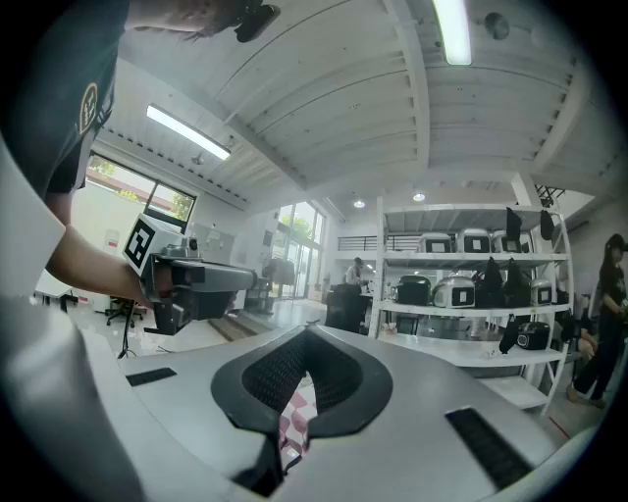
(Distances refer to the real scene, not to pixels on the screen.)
Measure how far the spot at pixel [403, 233] and the spot at pixel [312, 210] are from each other.

16 feet

Tell me the distance between the spot at pixel [325, 182] and the spot at pixel [338, 314].

7 feet

what is distance of the spot at pixel [325, 182] to the camera

8 feet

What distance is the spot at pixel [338, 314] from the camera at?

6 feet

the depth at the spot at pixel [314, 137]?

5 feet

